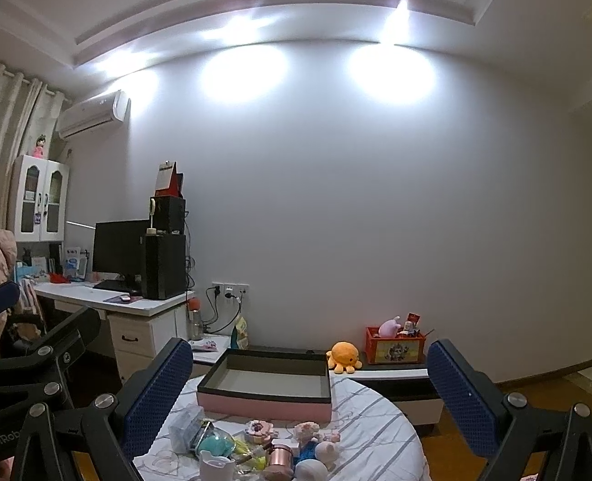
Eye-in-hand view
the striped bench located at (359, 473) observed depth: 1.0ft
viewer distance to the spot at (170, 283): 5.0ft
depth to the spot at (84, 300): 4.1ft
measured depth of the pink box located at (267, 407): 1.6ft
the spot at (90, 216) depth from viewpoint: 6.1ft
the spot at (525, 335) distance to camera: 4.9ft
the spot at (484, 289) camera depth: 5.1ft
